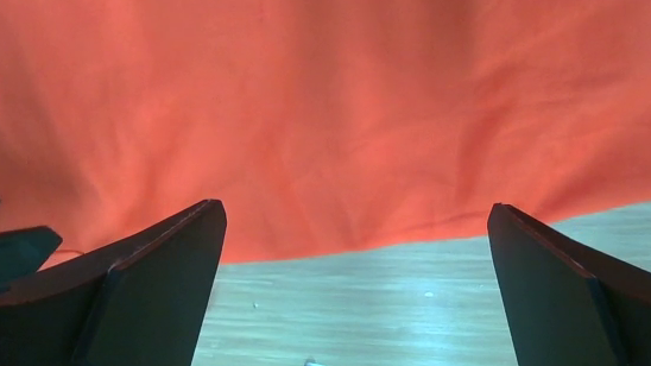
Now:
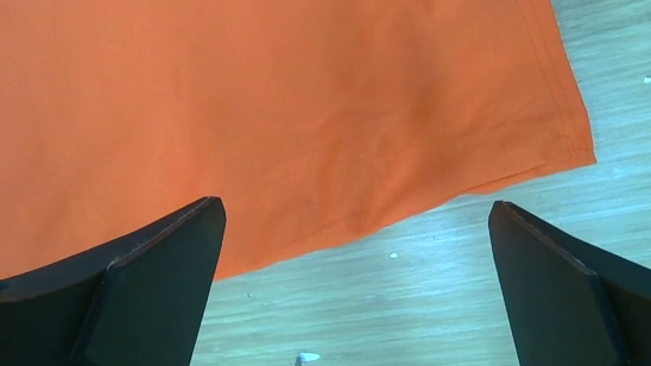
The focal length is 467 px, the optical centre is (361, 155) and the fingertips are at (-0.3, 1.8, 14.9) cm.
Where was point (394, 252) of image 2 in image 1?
[430, 291]
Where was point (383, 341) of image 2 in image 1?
out of view
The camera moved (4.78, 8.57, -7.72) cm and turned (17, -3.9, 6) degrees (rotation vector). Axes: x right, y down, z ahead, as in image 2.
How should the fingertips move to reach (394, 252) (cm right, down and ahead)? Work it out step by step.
In image 1: (430, 291)
Lens distortion: small
With the camera's turn undone = (430, 291) rotated by (-17, 3.9, -6) degrees = (500, 453)
Shift in y = 453 - 252 = 201 px
Pixels from centre = 453 - 155 = 298 px
Depth = (focal length · move down - pixels from centre · move ahead) / shift = (467 · 8.57 - 298 · (-7.72)) / 201 = (4002.19 - (-2300.56)) / 201 = 6302.75 / 201 = 31.4 cm
Right of the camera = (x - centre x) · depth / focal length = (394 - 361) · 31.4 / 467 = 2.2 cm
Down from the camera = (y - centre y) · depth / focal length = (252 - 155) · 31.4 / 467 = 6.5 cm
Offset = (right, down, depth) - fingertips = (2.2, 6.5, 31.4) - (-0.3, 1.8, 14.9) = (2.5, 4.7, 16.5) cm
If I closed now, would that point be between the fingertips? no
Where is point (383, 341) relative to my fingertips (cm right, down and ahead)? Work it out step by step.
In image 1: out of view, so can't triangulate
Depth by eye ≈ 32.4 cm
Right of the camera = (x - centre x) · depth / focal length = (383 - 361) · 32.4 / 467 = 1.5 cm
Down from the camera = (y - centre y) · depth / focal length = (341 - 155) · 32.4 / 467 = 12.9 cm
Offset = (right, down, depth) - fingertips = (1.5, 12.9, 32.4) - (-0.3, 1.8, 14.9) = (1.8, 11.1, 17.5) cm
If I closed now, would that point be between the fingertips? no
